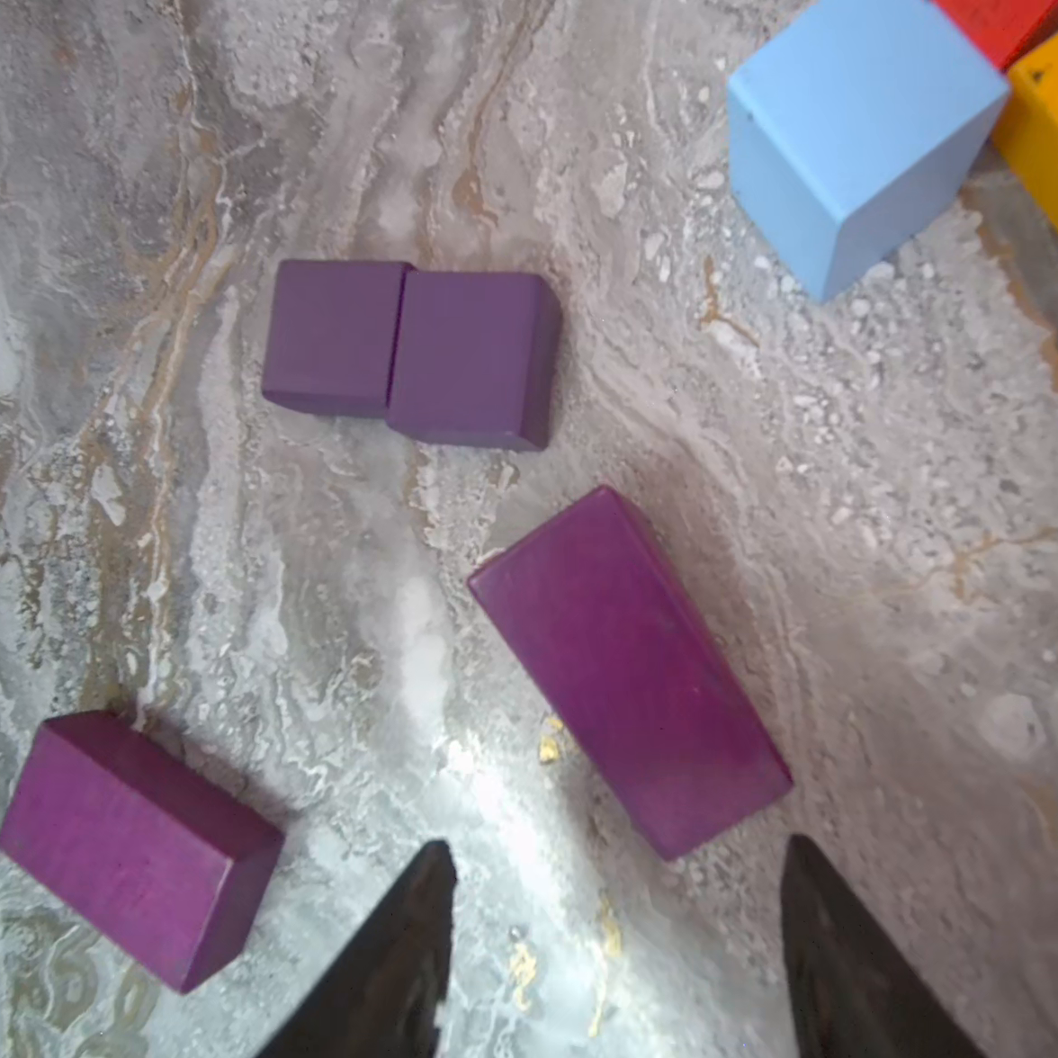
<question>Okay, and how long is the purple cube seen at (x=124, y=834), in centimetres?</question>
<answer>Probably 6.1 centimetres.</answer>
<question>How far away from the viewer does the purple brick seen at (x=334, y=301) sit, in centimetres?</question>
<answer>It's about 12.6 centimetres away.</answer>
<question>What's the distance to the purple cube seen at (x=124, y=834) from the camera position, in centimetres?</question>
<answer>Looks like 12.8 centimetres.</answer>
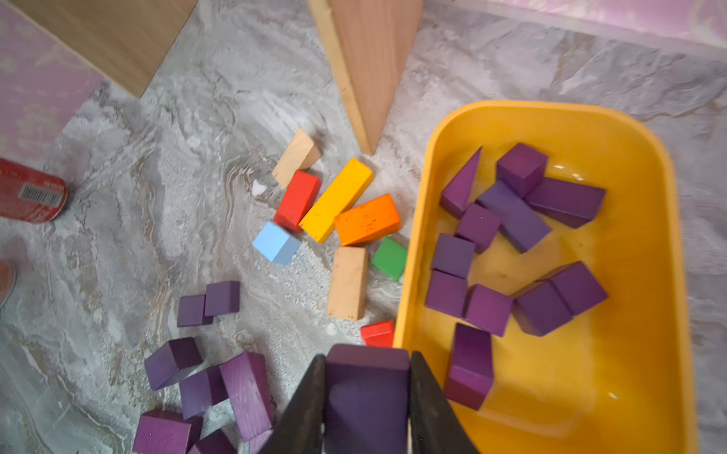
<question>How far away from the viewer does the cube seen at (x=175, y=360) sit, in centimetres?</question>
<answer>It's about 24.0 centimetres away.</answer>
<question>What's the distance to the purple brick seen at (x=470, y=375) from the camera position, in centimetres?</question>
<answer>Looks like 19.1 centimetres.</answer>
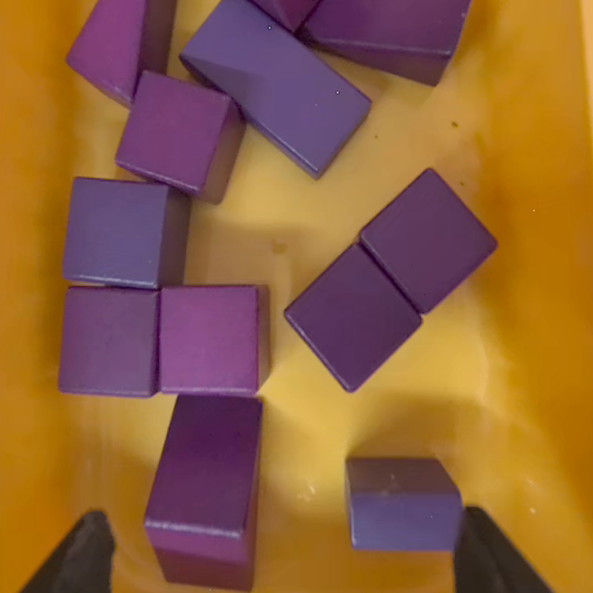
<question>How far away from the viewer does the long purple cuboid seen at (x=242, y=55) sit, in centimetres?</question>
<answer>It's about 18.6 centimetres away.</answer>
<question>What's the distance to the purple brick seen at (x=203, y=491) from the camera position, in centimetres?</question>
<answer>Looks like 16.5 centimetres.</answer>
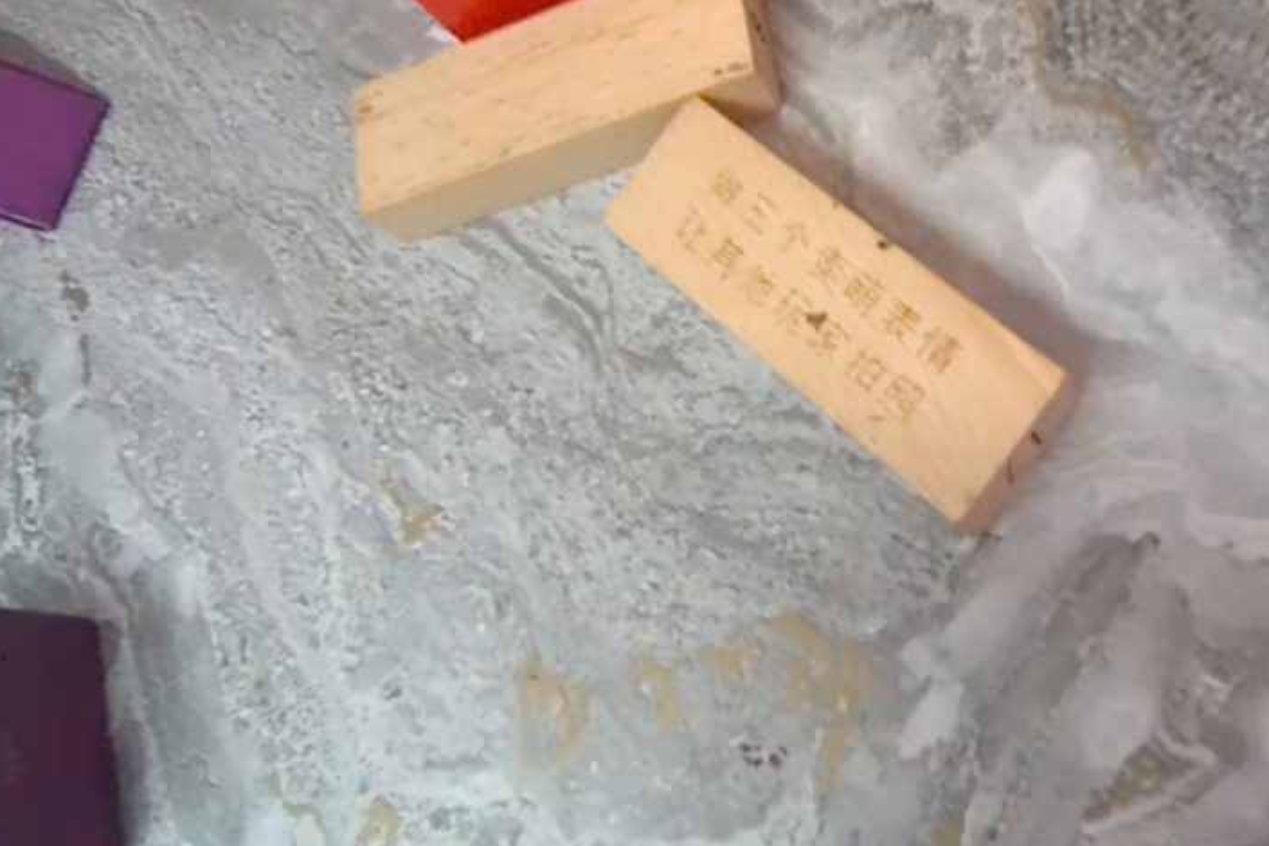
<question>How far away from the viewer does the tan block seen at (x=875, y=339) sit, in centimetres?</question>
<answer>It's about 17.5 centimetres away.</answer>
